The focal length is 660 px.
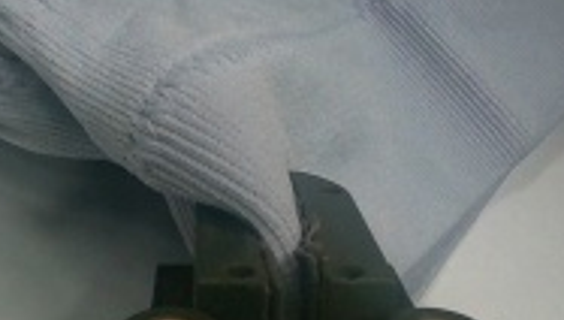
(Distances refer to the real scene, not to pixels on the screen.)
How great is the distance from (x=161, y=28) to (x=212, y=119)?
0.066ft

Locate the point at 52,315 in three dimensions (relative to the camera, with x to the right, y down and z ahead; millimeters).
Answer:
(-48, 32, 130)

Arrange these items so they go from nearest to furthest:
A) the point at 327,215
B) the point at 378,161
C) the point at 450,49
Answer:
the point at 327,215 → the point at 378,161 → the point at 450,49

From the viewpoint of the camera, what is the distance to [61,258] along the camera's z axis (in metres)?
0.137

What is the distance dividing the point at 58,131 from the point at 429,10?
0.377 feet

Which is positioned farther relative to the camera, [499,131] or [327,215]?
[499,131]

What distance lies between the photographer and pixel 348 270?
0.085 m

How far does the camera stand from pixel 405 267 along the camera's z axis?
0.494 feet

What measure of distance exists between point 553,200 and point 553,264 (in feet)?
0.064

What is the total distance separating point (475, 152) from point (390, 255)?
0.044 m

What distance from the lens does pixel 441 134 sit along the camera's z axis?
0.580 feet

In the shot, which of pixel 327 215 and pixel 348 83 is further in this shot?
pixel 348 83

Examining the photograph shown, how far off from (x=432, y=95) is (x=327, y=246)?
3.98 inches

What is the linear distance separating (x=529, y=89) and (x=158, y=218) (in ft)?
0.361

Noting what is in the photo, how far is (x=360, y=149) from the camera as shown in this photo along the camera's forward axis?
16.6cm

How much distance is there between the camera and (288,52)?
0.557ft

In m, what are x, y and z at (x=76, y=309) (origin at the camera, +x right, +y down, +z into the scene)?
(-0.043, 0.031, 0.132)

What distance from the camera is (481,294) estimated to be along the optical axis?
0.524 feet

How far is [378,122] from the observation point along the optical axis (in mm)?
172

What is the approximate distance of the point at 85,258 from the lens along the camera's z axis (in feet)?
0.455

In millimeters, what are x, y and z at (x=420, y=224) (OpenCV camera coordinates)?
(33, 16, 161)

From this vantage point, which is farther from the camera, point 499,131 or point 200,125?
point 499,131

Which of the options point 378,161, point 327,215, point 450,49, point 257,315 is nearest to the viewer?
point 257,315
